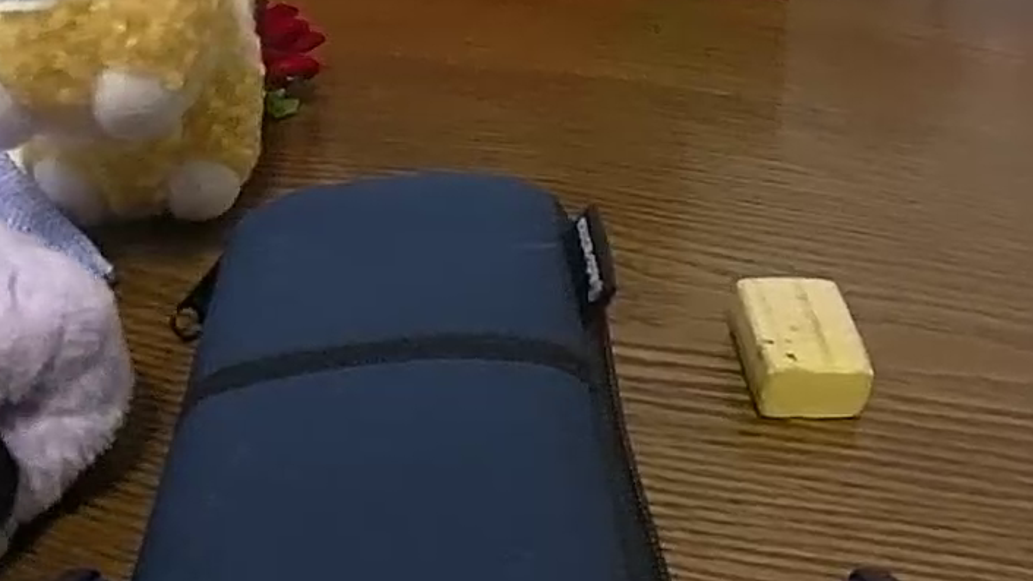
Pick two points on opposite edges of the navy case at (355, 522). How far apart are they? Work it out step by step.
Physical size ~ 6.9 cm
Opposite edges: (143, 537), (645, 502)
Apparent size = sqrt((645 - 143)**2 + (537 - 502)**2) = 503 px
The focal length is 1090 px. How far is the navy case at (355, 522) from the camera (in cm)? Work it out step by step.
Distance = focal length * physical size / apparent size = 1090 * 6.9 / 503 = 15.0 cm
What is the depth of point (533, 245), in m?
0.194
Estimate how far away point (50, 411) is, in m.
0.164
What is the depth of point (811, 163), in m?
0.290
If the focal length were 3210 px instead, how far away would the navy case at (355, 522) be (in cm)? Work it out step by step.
Distance = focal length * physical size / apparent size = 3210 * 6.9 / 503 = 44.0 cm
